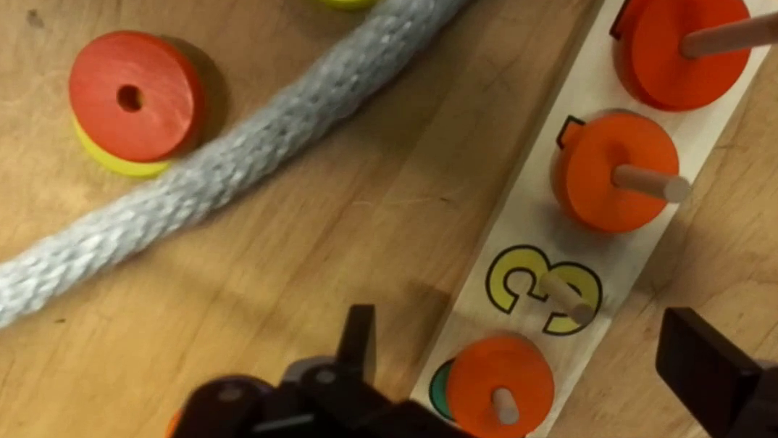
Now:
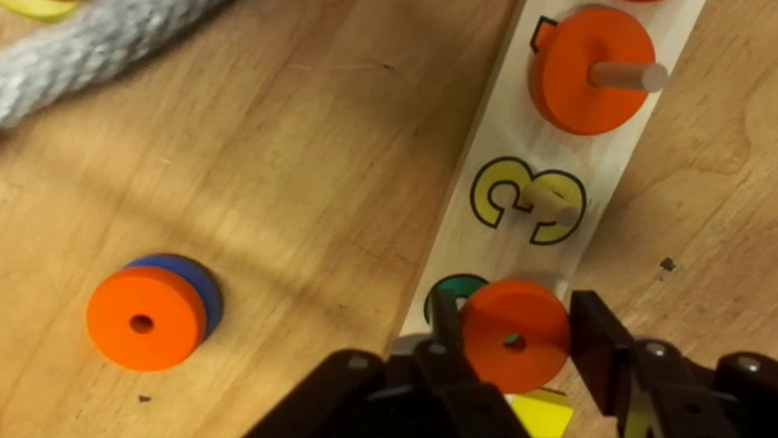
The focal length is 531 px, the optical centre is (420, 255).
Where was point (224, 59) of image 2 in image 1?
[295, 200]
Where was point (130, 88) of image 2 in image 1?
[211, 229]
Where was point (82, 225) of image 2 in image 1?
[161, 352]
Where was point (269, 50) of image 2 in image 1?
[335, 190]
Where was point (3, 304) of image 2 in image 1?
[87, 425]
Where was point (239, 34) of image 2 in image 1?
[309, 178]
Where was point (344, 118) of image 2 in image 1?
[404, 247]
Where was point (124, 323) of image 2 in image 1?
out of view
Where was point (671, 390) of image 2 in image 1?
on the gripper
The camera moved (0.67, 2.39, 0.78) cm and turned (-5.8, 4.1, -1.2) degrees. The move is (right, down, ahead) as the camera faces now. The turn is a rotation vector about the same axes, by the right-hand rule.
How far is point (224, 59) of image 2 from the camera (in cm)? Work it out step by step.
Same point in image 1: (295, 200)
Lens distortion: small
Corrected for the turn = (295, 200) rotated by (5.8, -4.1, 1.2) degrees = (254, 140)
Disparity in y = 140 - 59 = 81 px
Pixels from centre = 140 - 255 = -115 px
Depth = (focal length * move down - pixels from centre * move ahead) / disparity = (531 * 2.39 - (-115) * 0.78) / 81 = (1269.09 - (-89.7)) / 81 = 1358.79 / 81 = 16.8 cm
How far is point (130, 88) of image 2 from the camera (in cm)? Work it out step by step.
Same point in image 1: (211, 229)
Lens distortion: small
Corrected for the turn = (211, 229) rotated by (5.8, -4.1, 1.2) degrees = (164, 168)
Disparity in y = 168 - 88 = 80 px
Pixels from centre = 168 - 255 = -87 px
Depth = (focal length * move down - pixels from centre * move ahead) / disparity = (531 * 2.39 - (-87) * 0.78) / 80 = (1269.09 - (-67.86)) / 80 = 1336.95 / 80 = 16.7 cm
